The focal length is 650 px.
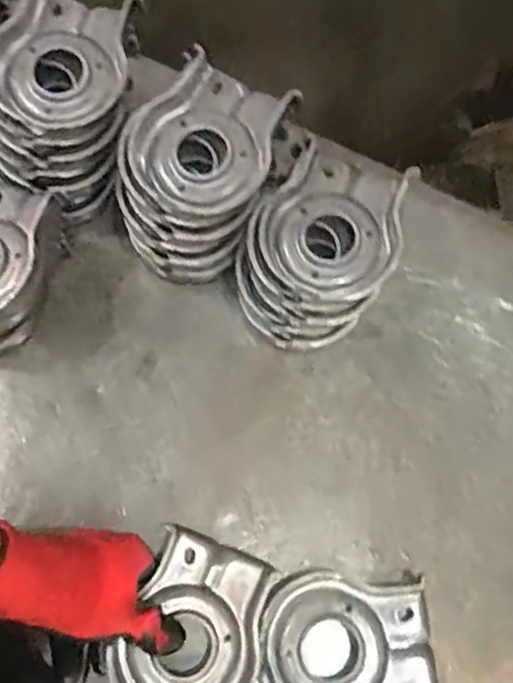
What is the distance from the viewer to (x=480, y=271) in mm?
579

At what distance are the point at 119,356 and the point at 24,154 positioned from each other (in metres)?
0.175

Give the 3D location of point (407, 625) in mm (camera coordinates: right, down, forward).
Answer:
(110, 207, 473)

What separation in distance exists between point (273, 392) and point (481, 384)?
0.173 m

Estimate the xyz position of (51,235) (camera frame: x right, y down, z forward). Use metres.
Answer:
(-0.157, -0.081, 0.499)

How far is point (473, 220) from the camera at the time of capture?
0.596 meters

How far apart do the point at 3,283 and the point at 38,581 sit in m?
0.227

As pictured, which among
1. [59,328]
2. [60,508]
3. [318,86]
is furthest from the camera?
[318,86]

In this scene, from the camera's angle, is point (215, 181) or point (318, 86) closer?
point (215, 181)

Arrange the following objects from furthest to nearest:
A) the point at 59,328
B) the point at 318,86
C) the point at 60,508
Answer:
the point at 318,86 > the point at 59,328 > the point at 60,508

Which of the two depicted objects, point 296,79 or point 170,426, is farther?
point 296,79

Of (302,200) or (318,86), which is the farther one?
(318,86)

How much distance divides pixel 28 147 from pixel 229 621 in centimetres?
38.5

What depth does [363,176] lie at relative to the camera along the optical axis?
513 millimetres

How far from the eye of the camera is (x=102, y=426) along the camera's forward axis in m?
0.517

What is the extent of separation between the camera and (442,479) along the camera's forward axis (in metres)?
0.519

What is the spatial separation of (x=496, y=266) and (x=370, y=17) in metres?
1.276

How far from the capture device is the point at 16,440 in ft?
1.658

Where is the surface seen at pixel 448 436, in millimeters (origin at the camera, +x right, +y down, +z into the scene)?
(155, 77, 529)

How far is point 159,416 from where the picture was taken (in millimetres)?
524

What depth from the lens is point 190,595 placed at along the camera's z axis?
46.2 cm

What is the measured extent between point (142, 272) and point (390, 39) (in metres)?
1.364

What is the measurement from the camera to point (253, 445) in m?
0.521
